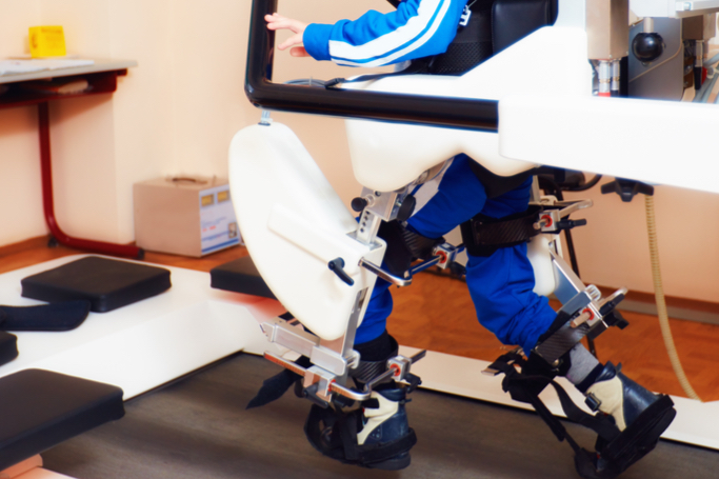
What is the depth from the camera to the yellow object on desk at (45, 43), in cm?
360.4
